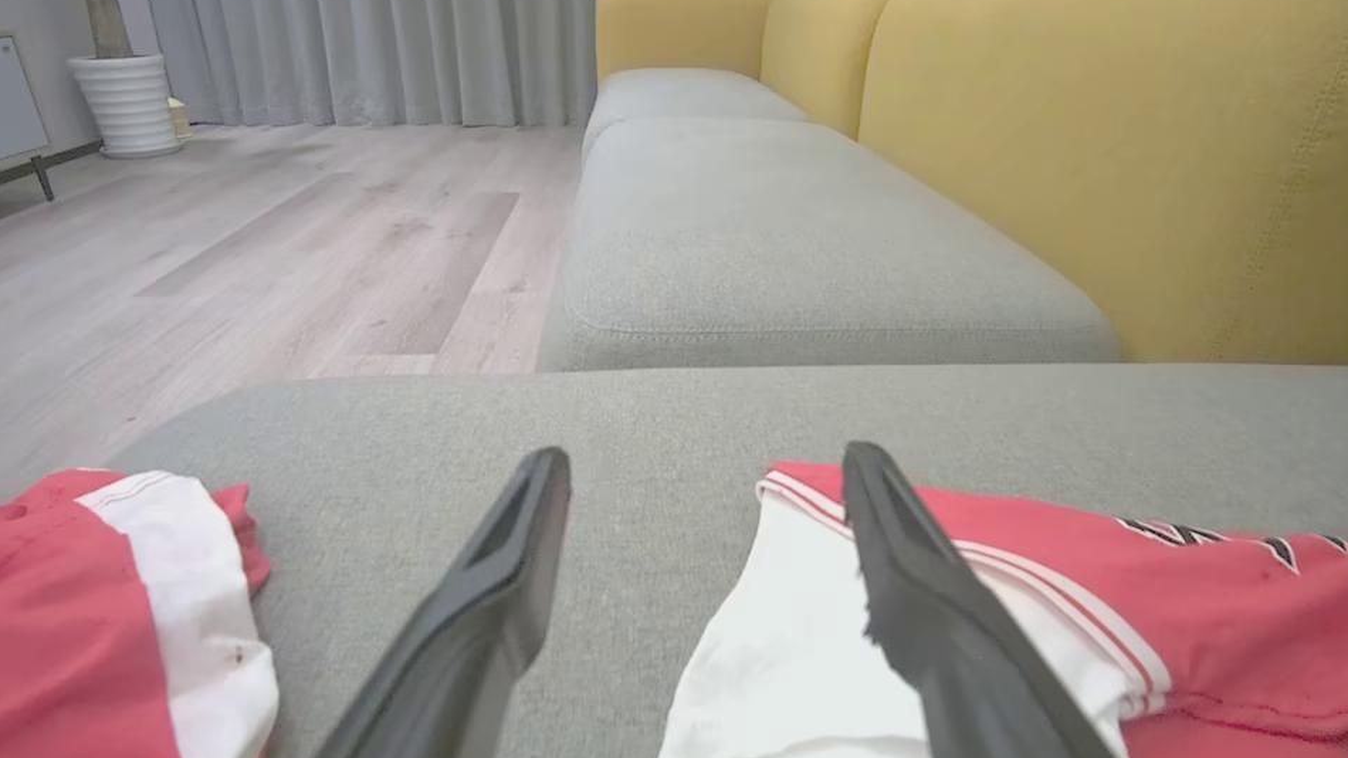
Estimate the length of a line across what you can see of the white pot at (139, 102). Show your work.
Physical span ≈ 29.3 cm
Endpoints: (91, 112), (169, 96)
Span in pixels = √((169 - 91)² + (112 - 96)²) = 80 px
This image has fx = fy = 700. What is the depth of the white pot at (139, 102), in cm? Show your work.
Distance from the camera = focal length · physical span / span in pixels = 700 · 29.3 / 80 = 256.4 cm
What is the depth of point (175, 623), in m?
0.217
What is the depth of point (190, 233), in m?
1.882
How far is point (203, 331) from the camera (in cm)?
134.8
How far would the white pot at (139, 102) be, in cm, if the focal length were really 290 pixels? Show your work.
Distance from the camera = focal length · physical span / span in pixels = 290 · 29.3 / 80 = 106.2 cm
